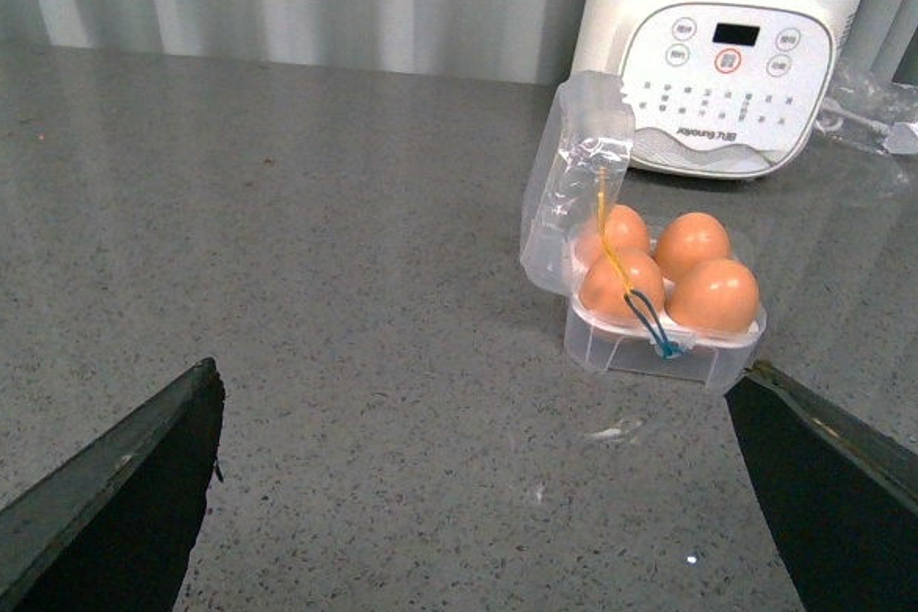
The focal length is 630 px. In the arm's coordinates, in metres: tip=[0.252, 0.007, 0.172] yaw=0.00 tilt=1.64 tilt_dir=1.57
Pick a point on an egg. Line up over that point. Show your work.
Egg: at (715, 298)
Going straight down, the gripper lands: below the image
Offset right in the image ~ 0.140 m
Offset up in the image ~ 0.182 m
Image right, in the arm's axes = (cos(yaw), sin(yaw)) = (cos(0.00), sin(0.00)) = (1.000, 0.000)
Image up, in the arm's axes = (-sin(yaw), cos(yaw)) = (0.000, 1.000)
Move = offset right * image right + offset up * image up = 0.140 * (1.000, 0.000) + 0.182 * (0.000, 1.000) = (0.140, 0.182) m
Goal = tip + move = (0.252, 0.007) + (0.140, 0.182) = (0.392, 0.189) m
Length of the move = sqrt(0.140**2 + 0.182**2) = 0.230 m
Already lined up (within 0.02 m)? 0.230 >= 0.02, so no
